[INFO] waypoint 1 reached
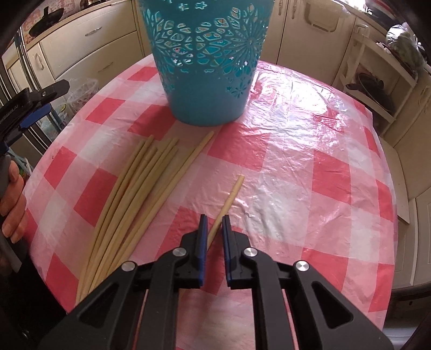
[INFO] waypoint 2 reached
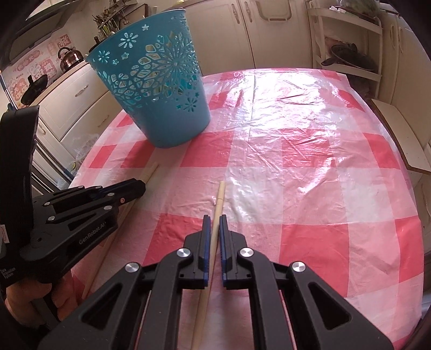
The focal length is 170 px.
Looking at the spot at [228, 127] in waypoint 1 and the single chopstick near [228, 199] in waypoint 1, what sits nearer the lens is the single chopstick near [228, 199] in waypoint 1.
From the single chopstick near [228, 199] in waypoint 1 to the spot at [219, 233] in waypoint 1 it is 0.031m.
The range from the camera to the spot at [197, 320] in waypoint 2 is 0.088m.
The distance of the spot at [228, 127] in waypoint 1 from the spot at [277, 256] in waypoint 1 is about 0.141m.
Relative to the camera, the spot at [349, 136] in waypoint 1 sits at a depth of 0.182m.
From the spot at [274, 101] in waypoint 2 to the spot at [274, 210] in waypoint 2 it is 0.168m.
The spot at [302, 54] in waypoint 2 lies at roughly 0.664m from the camera.
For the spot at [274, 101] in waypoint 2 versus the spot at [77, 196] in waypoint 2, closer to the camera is the spot at [77, 196] in waypoint 2.
